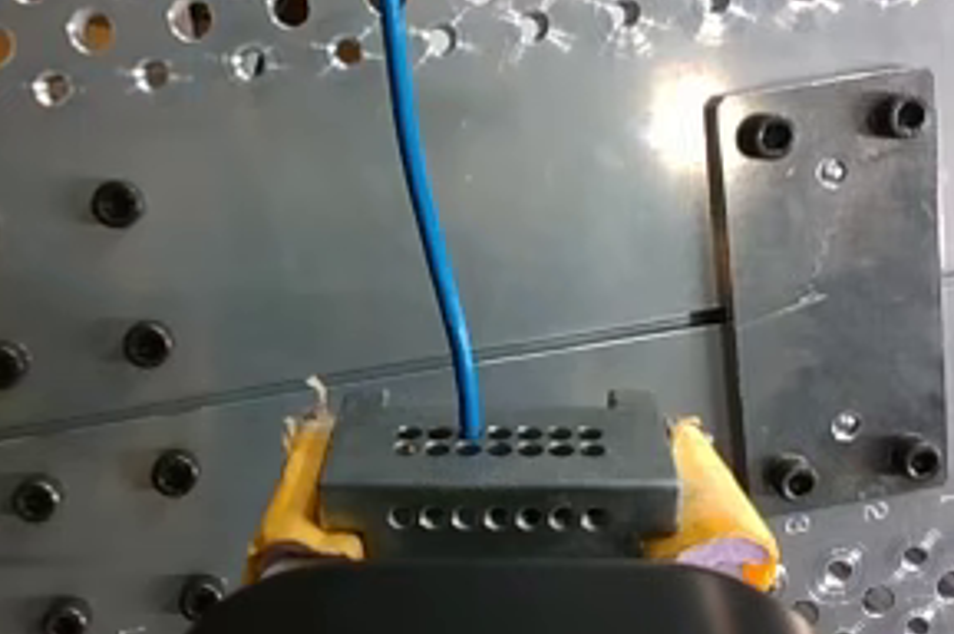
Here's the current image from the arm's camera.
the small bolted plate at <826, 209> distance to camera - 22.5 cm
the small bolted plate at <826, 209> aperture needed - 5.0 cm
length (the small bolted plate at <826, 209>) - 9.8 cm
